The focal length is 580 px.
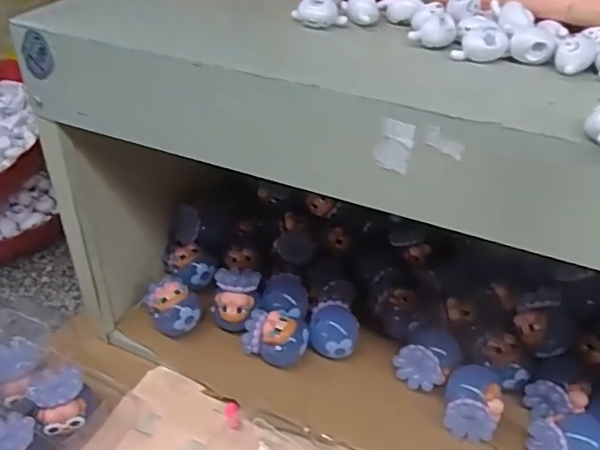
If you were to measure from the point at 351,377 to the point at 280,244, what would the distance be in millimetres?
137

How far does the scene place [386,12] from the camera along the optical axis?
35.7 centimetres

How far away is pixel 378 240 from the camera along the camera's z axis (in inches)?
22.03

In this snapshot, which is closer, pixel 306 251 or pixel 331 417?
pixel 331 417

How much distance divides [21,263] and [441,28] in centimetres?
48.0

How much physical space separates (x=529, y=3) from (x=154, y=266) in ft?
1.21

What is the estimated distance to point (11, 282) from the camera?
1.849 ft

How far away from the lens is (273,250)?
53.6cm

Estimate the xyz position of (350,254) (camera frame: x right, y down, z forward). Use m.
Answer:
(0.047, 0.027, 0.537)

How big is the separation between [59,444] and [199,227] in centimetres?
20.7

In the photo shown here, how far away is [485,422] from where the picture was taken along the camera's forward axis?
40.5cm

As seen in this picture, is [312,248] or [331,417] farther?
[312,248]

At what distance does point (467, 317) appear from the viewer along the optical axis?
480 mm

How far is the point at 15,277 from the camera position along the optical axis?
0.57 meters

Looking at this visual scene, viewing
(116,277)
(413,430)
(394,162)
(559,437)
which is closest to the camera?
(394,162)

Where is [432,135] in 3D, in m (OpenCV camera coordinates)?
(0.060, -0.041, 0.265)

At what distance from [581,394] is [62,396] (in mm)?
368

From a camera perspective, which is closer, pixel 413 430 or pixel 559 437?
pixel 559 437

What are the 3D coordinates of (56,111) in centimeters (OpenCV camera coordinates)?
(-15.3, -7.2, 36.0)

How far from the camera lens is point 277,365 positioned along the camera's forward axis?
459 mm

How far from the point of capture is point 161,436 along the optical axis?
427 mm

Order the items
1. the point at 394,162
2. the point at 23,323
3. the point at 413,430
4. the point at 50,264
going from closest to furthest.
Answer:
the point at 394,162 → the point at 413,430 → the point at 23,323 → the point at 50,264

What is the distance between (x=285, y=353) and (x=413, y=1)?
0.885ft
